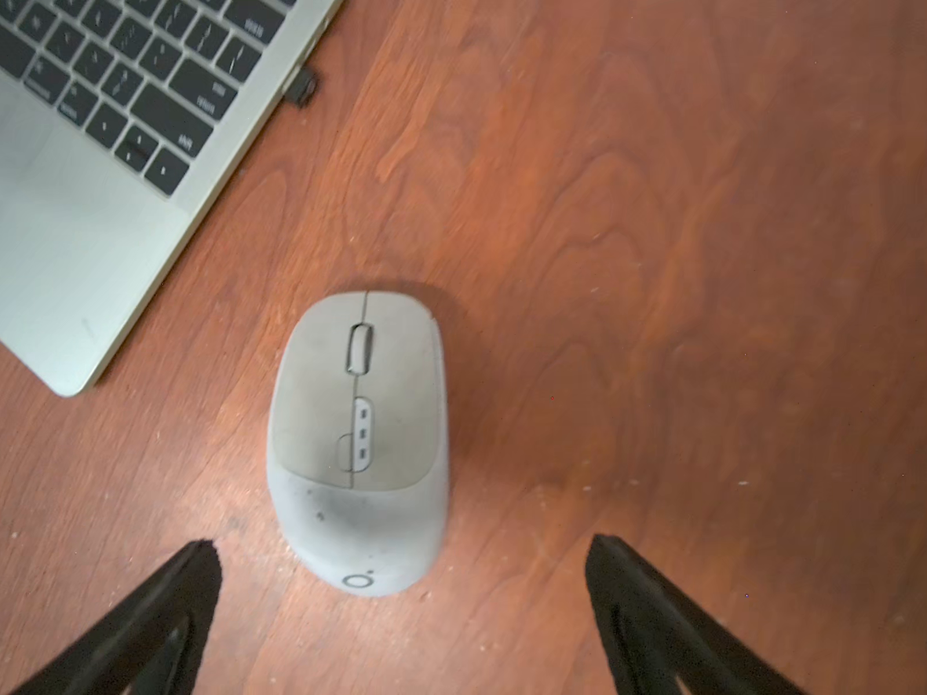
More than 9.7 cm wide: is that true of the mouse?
no

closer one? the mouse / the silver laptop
mouse

